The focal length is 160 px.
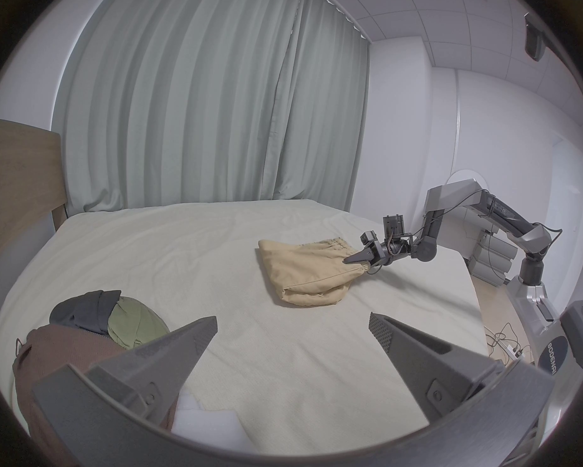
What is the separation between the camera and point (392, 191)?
1.901 meters

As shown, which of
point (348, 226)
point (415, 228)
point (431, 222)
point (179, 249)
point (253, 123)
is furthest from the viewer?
point (415, 228)

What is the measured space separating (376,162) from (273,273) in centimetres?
218.9

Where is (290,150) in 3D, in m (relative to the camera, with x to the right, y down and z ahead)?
(-0.006, -0.726, 1.355)

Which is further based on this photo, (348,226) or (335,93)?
(335,93)

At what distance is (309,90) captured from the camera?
3.944 ft

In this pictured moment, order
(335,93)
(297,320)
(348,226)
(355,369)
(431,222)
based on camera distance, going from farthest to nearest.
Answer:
(335,93) > (348,226) > (431,222) > (297,320) > (355,369)

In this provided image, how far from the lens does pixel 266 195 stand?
4.545 feet

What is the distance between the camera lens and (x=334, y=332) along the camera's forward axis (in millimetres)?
260

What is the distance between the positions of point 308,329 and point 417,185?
7.575 feet

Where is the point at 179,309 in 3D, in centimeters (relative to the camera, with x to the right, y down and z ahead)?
(-20.2, 13.7, 24.2)

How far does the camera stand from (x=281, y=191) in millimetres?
1471

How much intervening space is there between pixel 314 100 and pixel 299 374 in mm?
1828

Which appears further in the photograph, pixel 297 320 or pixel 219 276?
pixel 219 276

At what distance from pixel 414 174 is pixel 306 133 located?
147.8cm

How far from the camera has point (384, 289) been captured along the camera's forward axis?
1.284ft

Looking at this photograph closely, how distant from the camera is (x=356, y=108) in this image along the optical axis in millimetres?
1660

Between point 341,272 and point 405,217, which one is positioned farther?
point 405,217

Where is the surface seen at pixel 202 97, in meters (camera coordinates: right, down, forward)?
(-0.555, -0.855, 0.765)

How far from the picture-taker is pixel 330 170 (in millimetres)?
1774

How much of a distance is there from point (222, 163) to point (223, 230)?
0.682 metres

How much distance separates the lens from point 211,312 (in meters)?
0.256

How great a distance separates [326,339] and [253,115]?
53.53 inches
